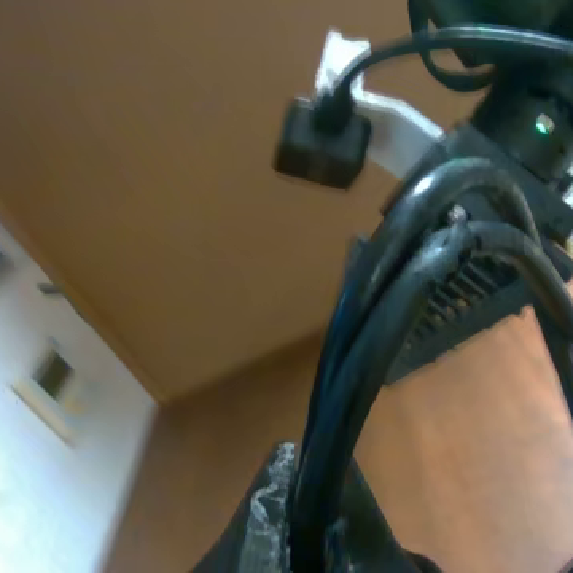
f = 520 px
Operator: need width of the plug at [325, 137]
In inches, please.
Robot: Close to 1.5 in.
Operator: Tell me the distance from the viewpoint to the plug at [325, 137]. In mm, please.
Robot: It's 230 mm away.
